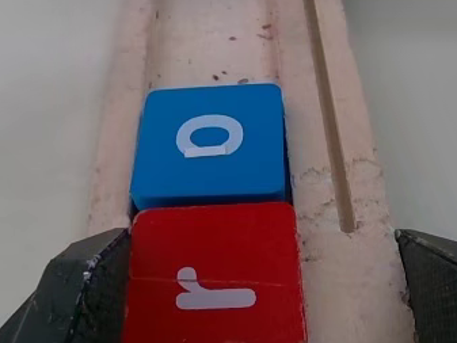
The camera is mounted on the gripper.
For the wooden tray seen at (232, 0) versus the red second-o block seen at (213, 286) in the camera frame, the vertical direction is up.
Pushing the red second-o block seen at (213, 286) to the wooden tray seen at (232, 0) moves it, in depth from the camera, farther
The vertical direction in the picture that takes the wooden tray seen at (232, 0) to the small blue tile seen at (210, 143) is down.
